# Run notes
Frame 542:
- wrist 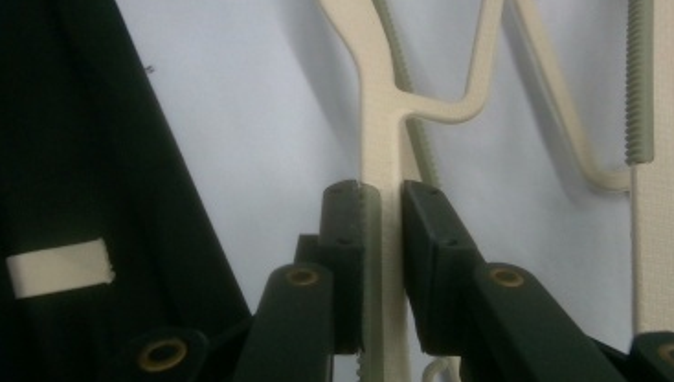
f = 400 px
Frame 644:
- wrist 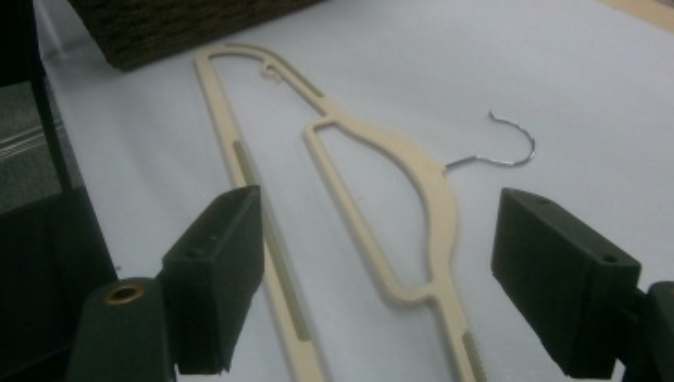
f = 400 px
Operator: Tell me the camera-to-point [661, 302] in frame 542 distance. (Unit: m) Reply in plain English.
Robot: Roughly 0.10 meters from the viewpoint.
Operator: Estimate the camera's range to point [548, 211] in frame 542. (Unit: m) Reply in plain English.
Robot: Maybe 0.14 meters.
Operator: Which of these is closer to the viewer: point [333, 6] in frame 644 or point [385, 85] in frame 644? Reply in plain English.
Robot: Point [385, 85] in frame 644 is closer.
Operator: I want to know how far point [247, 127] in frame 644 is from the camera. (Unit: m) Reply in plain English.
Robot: Estimated at 0.30 meters.
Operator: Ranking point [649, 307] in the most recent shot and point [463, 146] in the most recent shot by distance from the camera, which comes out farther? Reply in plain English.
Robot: Point [463, 146] in the most recent shot is more distant.
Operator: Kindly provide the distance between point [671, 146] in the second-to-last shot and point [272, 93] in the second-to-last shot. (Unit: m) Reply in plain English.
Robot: Just about 0.13 meters.
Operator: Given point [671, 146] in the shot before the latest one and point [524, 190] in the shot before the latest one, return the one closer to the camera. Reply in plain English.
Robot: Point [671, 146] in the shot before the latest one is closest.
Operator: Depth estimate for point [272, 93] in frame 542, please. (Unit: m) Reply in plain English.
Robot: Close to 0.15 meters.
